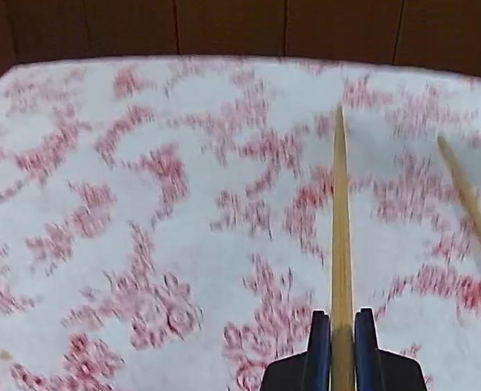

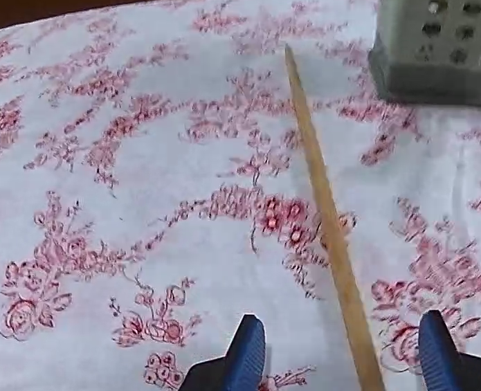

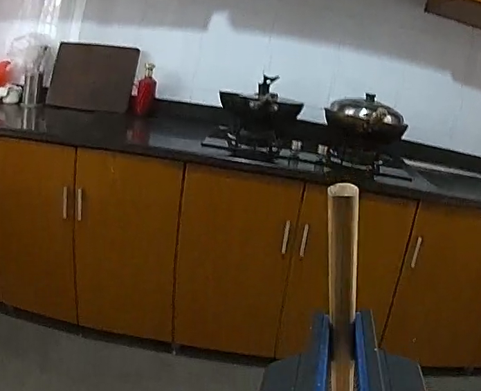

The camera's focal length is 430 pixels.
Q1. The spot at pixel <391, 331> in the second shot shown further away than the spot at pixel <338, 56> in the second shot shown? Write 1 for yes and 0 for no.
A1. 0

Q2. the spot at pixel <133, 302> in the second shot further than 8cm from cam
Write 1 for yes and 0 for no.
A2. 1

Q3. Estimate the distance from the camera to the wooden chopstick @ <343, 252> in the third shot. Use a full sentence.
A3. The distance between the camera and the wooden chopstick @ <343, 252> in the third shot comes out to 10.0cm.

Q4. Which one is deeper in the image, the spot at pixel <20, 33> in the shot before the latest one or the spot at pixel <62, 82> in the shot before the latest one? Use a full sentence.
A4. Checking the spot at pixel <62, 82> in the shot before the latest one against the spot at pixel <20, 33> in the shot before the latest one, the farther from the camera turns out to be the spot at pixel <20, 33> in the shot before the latest one.

